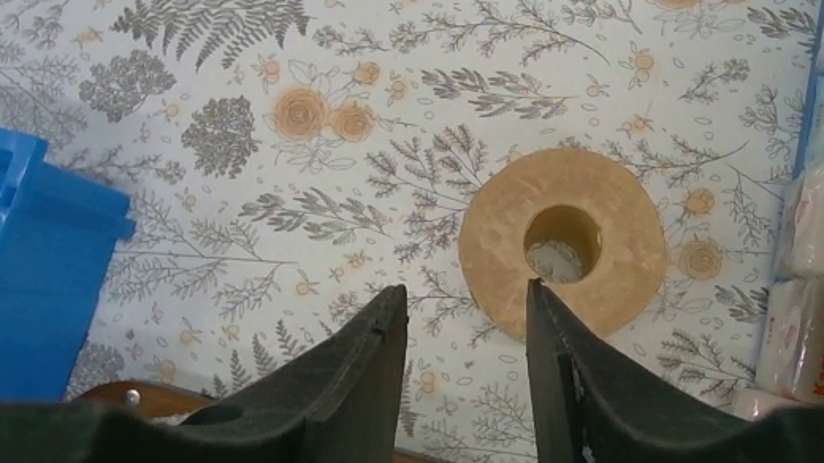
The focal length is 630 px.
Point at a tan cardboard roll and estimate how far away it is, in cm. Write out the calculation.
Position in the image: (574, 197)
Edges: (458, 244), (664, 241)
Size in the image = √((664 - 458)² + (244 - 241)²) = 206 px
True size ≈ 10.4 cm
Depth = focal length · true size / size in the image = 630 · 10.4 / 206 = 31.8 cm
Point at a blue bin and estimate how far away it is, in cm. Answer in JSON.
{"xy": [43, 227], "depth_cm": 37.1}
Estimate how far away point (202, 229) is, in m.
0.444
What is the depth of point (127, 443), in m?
0.036
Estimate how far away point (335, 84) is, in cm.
45.7
